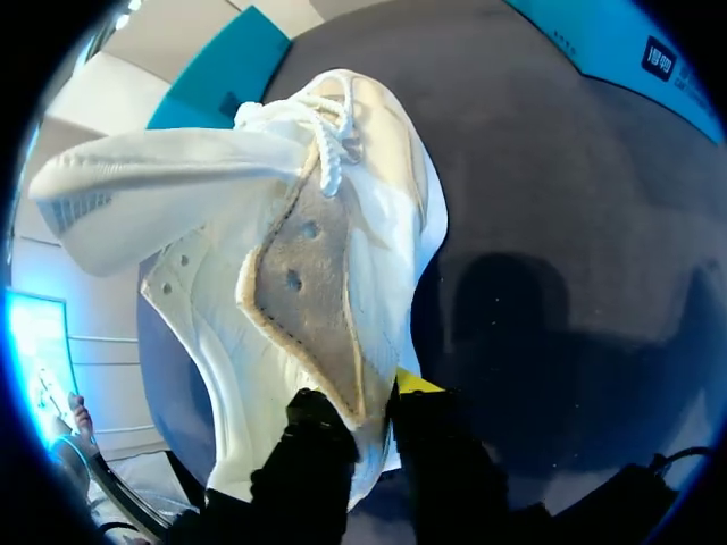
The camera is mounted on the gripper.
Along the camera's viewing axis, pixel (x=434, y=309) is 0.141 metres out.
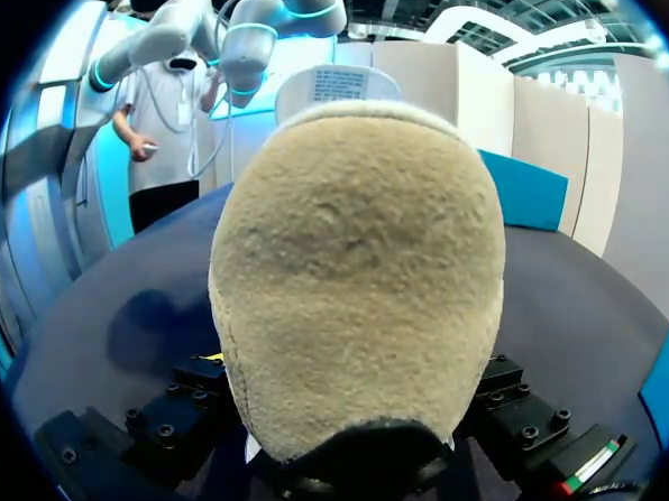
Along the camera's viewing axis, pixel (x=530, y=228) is 0.393 metres out.
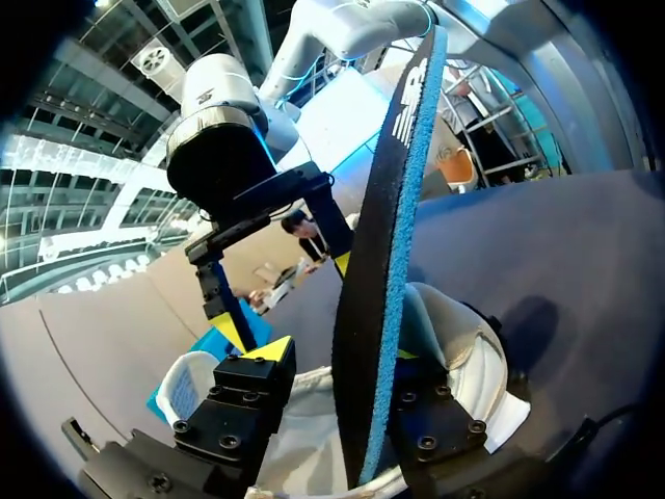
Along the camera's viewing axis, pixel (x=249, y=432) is 0.044 metres out.
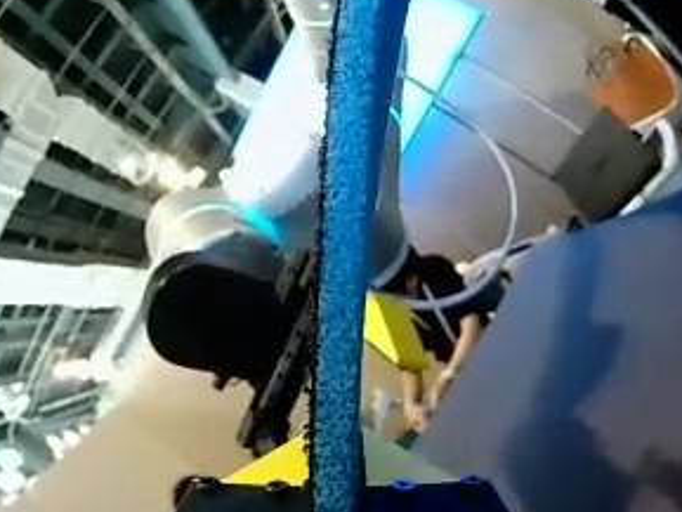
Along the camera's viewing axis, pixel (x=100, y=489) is 2.139 metres out.
